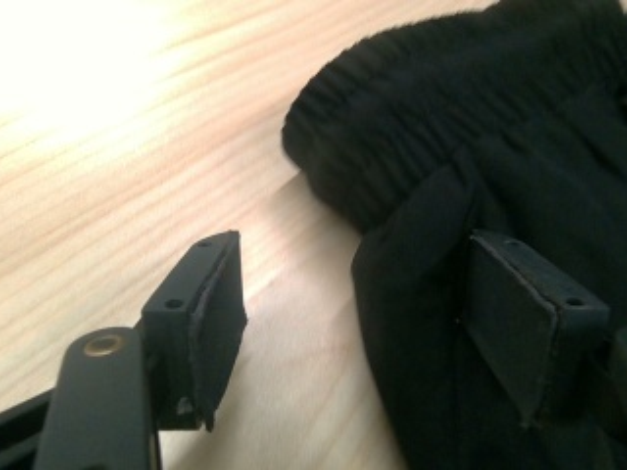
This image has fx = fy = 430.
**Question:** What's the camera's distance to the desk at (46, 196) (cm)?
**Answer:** About 13.9 centimetres.

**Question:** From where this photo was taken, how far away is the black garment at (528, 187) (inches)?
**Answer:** About 5.0 inches.

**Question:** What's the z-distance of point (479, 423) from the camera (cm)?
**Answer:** About 9.6 centimetres.

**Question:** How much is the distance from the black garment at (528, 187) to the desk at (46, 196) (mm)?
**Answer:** About 153 millimetres.

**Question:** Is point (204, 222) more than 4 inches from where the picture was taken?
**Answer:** Yep.

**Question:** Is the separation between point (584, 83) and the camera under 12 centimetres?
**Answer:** Nope.

